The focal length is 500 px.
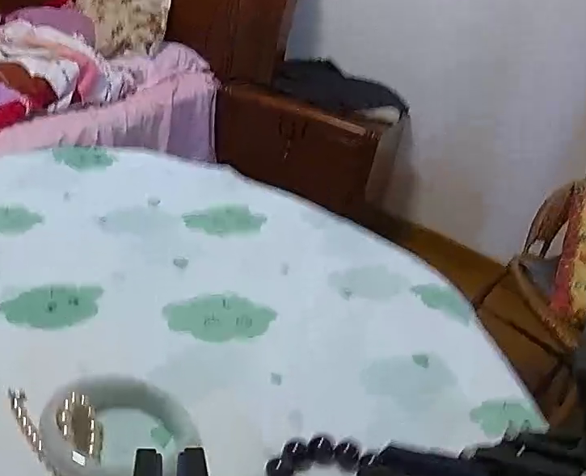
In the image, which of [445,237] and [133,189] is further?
[445,237]

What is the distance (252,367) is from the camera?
0.277m

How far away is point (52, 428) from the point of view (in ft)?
0.600

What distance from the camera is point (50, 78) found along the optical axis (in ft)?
3.552

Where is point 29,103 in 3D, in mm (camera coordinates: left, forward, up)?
(582, 1012, 338)

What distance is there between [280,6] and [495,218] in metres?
1.036

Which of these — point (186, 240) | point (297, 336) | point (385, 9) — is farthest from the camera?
point (385, 9)

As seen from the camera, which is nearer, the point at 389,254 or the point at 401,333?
the point at 401,333

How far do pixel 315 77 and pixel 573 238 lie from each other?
96.8 cm

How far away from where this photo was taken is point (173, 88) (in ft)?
4.652

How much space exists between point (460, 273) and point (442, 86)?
2.182ft

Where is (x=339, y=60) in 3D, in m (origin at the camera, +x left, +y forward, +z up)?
(-0.197, 1.739, 0.647)

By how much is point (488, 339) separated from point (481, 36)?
4.955ft

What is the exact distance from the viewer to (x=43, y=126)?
1003 mm

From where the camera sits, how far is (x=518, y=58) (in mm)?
1519

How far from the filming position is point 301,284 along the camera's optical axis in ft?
1.178

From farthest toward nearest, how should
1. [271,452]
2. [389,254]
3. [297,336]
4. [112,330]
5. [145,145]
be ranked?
[145,145] → [389,254] → [297,336] → [112,330] → [271,452]

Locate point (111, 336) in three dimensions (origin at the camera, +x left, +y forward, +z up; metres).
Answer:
(0.105, 0.272, -0.057)

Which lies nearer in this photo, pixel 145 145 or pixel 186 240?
pixel 186 240

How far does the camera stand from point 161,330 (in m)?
0.286

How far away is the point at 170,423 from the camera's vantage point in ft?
0.736

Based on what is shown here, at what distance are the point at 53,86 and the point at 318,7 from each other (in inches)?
39.95

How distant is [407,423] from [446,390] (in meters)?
0.043
